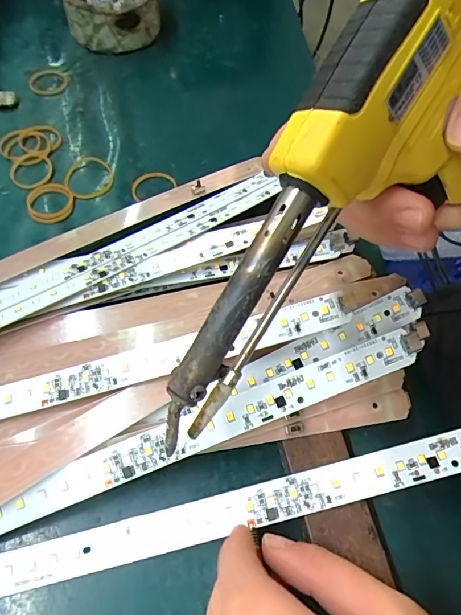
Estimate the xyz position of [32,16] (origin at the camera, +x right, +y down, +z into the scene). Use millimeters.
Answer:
(-203, -297, 443)

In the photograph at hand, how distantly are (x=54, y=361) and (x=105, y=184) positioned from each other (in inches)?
5.76

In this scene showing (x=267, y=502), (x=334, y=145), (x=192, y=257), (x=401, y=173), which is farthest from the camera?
(x=192, y=257)

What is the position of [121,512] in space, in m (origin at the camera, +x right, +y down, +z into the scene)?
(-0.052, 0.098, 0.207)

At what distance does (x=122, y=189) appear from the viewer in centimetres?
30.9

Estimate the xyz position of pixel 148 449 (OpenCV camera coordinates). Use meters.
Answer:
(-0.037, 0.064, 0.196)

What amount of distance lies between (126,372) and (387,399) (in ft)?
0.422

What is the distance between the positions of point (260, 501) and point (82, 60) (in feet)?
1.314

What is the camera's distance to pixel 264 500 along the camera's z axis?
195 mm

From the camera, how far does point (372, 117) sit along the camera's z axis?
0.457 feet

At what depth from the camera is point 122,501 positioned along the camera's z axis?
20.9 cm

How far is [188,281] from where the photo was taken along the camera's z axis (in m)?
0.247

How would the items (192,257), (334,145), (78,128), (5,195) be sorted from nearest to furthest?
(334,145) → (192,257) → (5,195) → (78,128)

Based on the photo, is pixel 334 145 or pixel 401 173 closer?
pixel 334 145

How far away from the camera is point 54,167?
1.046 feet

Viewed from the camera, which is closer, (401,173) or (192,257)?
(401,173)

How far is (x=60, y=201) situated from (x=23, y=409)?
0.154 m

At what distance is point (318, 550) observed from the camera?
0.571ft

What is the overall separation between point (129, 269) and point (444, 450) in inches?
7.24

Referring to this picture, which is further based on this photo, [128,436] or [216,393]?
[128,436]

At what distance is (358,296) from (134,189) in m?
0.173

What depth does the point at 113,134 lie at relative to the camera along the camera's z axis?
13.31 inches

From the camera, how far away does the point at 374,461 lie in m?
0.196
